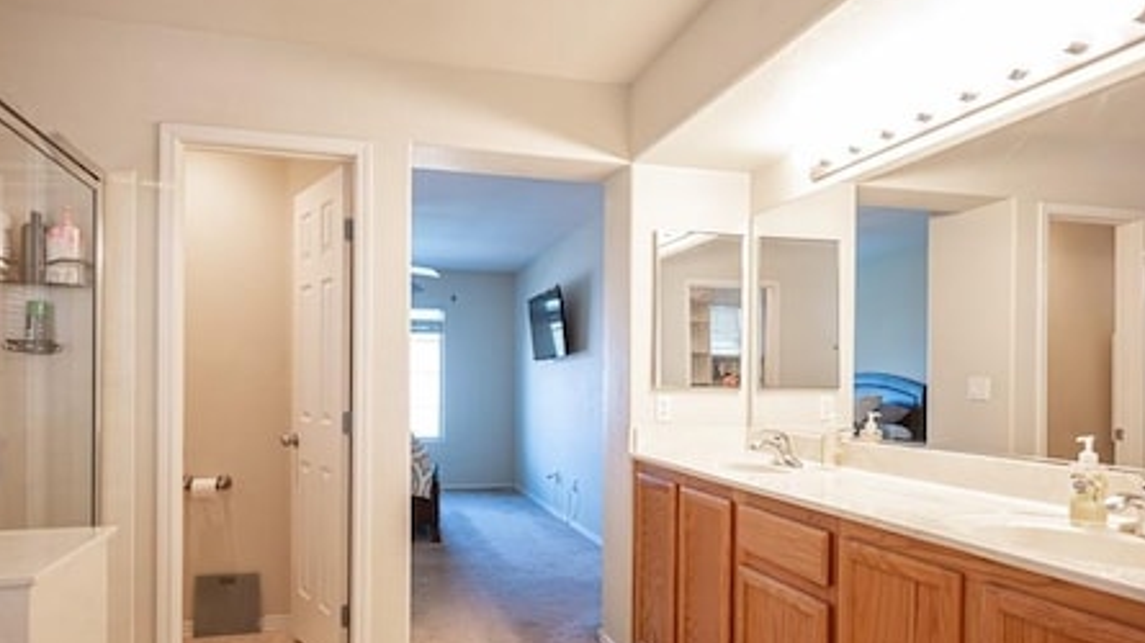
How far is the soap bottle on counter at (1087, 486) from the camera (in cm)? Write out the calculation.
Endpoints: (1089, 434), (1087, 527)
Physical size: about 21.3 cm
Size in the image = sqrt((1089 - 1087)^2 + (527 - 434)^2) = 93 px
Focal length: about 700 px
Distance from the camera = focal length * physical size / size in the image = 700 * 21.3 / 93 = 160.3 cm
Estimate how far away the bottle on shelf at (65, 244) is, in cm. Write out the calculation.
Endpoints: (65, 211), (65, 284)
Physical size: about 25.1 cm
Size in the image = 284 - 211 = 73 px
Distance from the camera = focal length * physical size / size in the image = 700 * 25.1 / 73 = 240.7 cm
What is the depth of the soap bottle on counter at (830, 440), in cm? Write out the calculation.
Endpoints: (834, 418), (829, 467)
Physical size: about 18.5 cm
Size in the image = sqrt((834 - 829)^2 + (467 - 418)^2) = 49 px
Distance from the camera = focal length * physical size / size in the image = 700 * 18.5 / 49 = 264.3 cm
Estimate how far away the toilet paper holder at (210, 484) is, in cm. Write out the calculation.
Endpoints: (183, 485), (233, 484)
Physical size: about 23.5 cm
Size in the image = sqrt((233 - 183)^2 + (485 - 484)^2) = 50 px
Distance from the camera = focal length * physical size / size in the image = 700 * 23.5 / 50 = 329.0 cm
